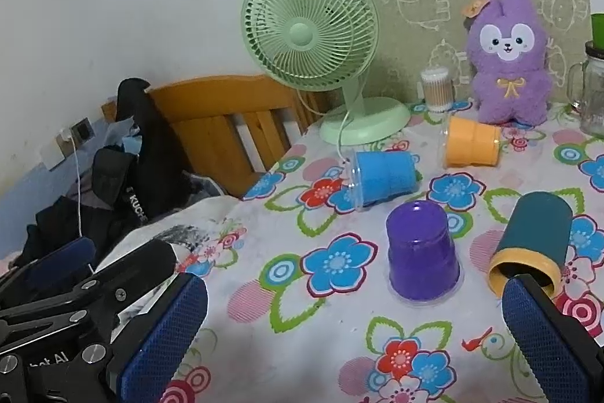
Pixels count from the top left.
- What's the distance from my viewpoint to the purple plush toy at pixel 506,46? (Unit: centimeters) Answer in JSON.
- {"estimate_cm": 50.7}
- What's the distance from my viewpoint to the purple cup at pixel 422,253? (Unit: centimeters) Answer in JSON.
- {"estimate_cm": 28.4}
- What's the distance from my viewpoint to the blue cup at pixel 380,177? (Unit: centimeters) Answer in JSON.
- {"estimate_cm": 43.4}
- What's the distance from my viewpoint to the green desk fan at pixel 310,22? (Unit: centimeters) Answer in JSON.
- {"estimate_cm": 47.6}
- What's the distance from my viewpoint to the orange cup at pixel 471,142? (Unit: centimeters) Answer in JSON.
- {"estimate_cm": 45.0}
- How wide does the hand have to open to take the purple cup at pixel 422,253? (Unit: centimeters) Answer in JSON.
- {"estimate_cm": 5.8}
